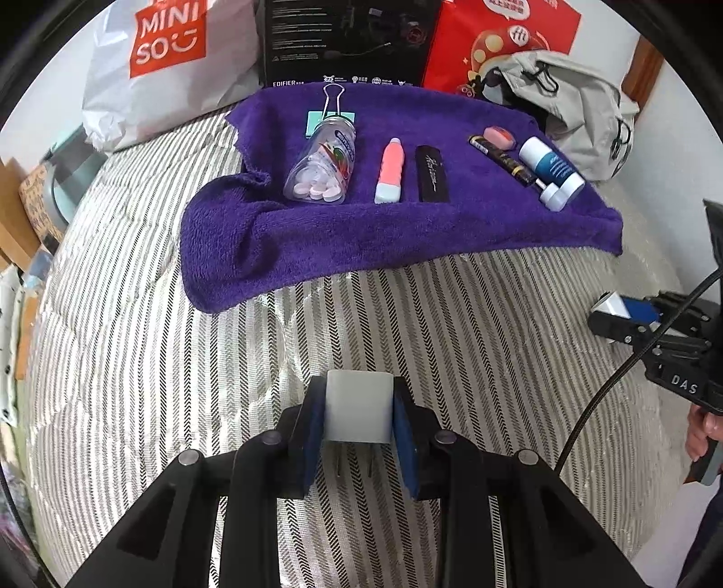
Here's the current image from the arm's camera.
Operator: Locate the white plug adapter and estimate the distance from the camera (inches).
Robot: (359, 409), 4 in
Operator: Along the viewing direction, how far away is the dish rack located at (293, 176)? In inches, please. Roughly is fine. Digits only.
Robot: not visible
